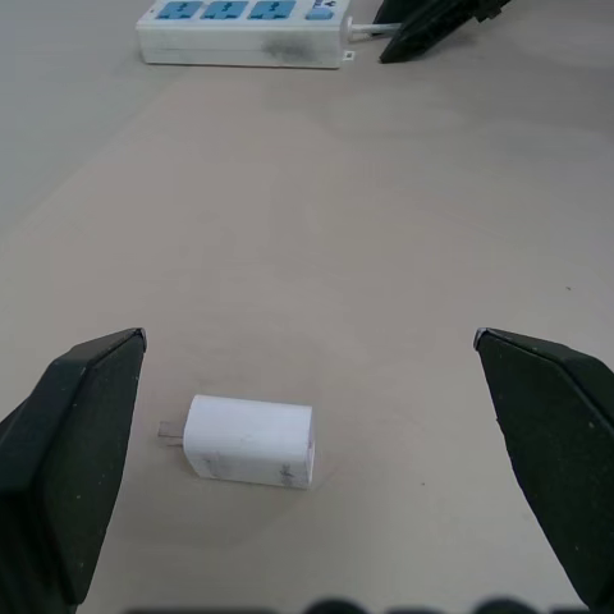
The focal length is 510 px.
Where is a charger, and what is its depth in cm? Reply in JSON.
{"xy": [250, 439], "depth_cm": 16.8}
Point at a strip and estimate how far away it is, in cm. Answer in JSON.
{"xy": [242, 28], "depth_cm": 38.4}
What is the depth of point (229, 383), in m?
0.223
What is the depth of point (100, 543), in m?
0.077
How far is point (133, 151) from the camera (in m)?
0.342
